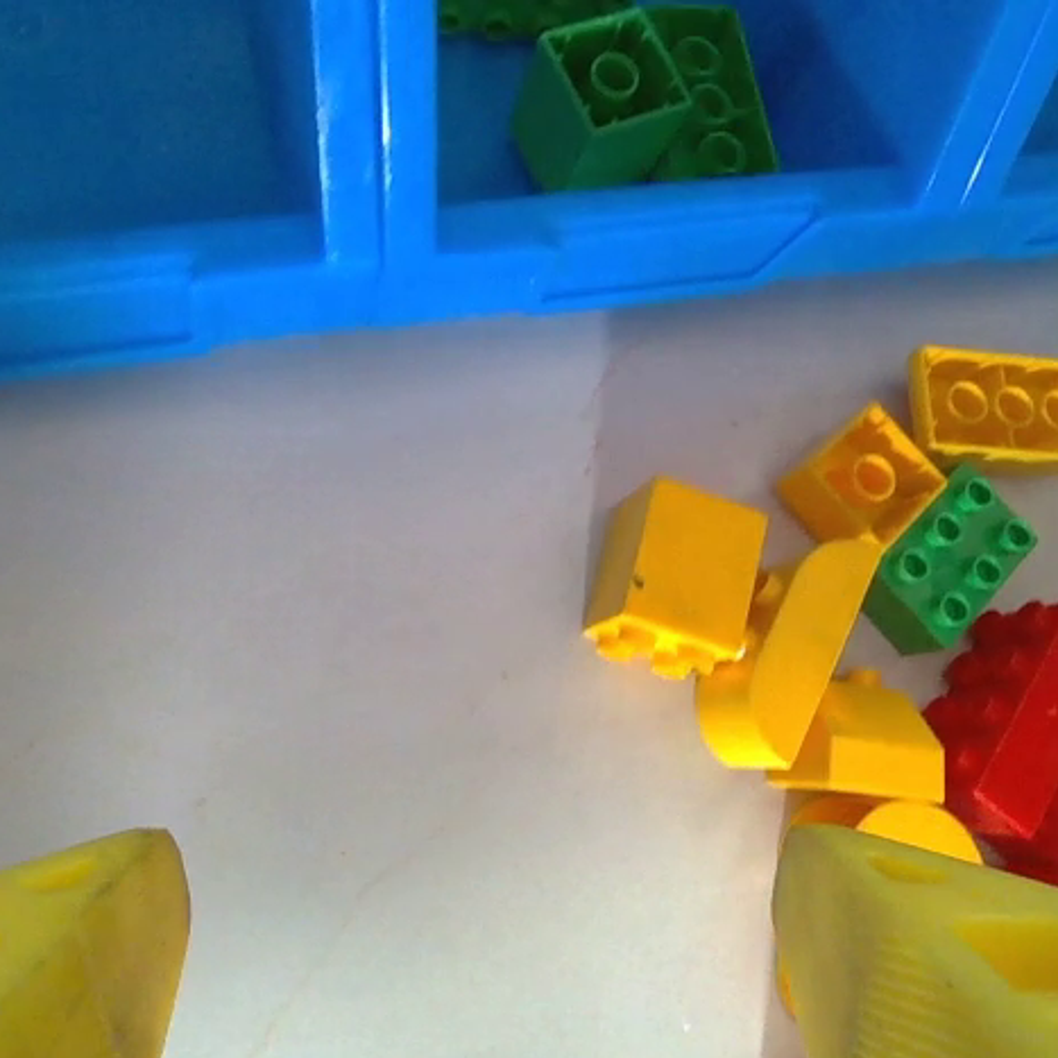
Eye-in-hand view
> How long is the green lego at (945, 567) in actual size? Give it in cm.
5.1 cm
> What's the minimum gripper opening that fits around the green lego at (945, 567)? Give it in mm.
30 mm
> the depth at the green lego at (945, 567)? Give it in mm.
247 mm
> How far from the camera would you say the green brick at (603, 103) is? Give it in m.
0.235 m
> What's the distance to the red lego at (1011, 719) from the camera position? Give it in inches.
8.9 in
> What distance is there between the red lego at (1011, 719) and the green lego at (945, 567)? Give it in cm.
4.4 cm
